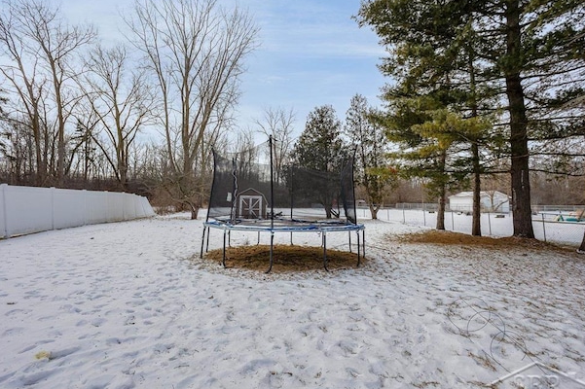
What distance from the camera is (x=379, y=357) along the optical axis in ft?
7.38

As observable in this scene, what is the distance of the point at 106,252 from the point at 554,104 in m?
11.0

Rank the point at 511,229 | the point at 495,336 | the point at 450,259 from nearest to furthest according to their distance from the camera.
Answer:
the point at 495,336 < the point at 450,259 < the point at 511,229

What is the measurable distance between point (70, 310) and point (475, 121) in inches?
294

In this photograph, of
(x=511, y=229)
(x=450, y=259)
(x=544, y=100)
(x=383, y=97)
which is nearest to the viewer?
(x=450, y=259)

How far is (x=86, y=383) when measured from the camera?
182cm

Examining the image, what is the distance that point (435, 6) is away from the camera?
7381mm

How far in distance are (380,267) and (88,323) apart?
4261mm

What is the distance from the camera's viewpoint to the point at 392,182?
1728 centimetres

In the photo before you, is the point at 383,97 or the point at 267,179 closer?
the point at 267,179

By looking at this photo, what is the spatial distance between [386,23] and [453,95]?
9.17ft

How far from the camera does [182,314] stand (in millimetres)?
2946

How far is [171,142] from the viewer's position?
17.6 meters

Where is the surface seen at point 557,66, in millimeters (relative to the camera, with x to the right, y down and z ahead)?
(6319, -3057, 6985)

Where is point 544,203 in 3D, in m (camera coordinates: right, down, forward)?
(35.64, 1.31, 41.47)

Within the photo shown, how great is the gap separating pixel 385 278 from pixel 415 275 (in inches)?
21.8

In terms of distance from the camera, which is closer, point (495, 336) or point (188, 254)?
point (495, 336)

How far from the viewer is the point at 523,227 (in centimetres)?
800

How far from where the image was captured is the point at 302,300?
3.42 m

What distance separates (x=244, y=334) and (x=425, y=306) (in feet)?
6.71

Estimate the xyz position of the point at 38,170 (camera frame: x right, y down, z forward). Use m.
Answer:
(-13.74, -1.29, 15.41)

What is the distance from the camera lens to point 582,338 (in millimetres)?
2569
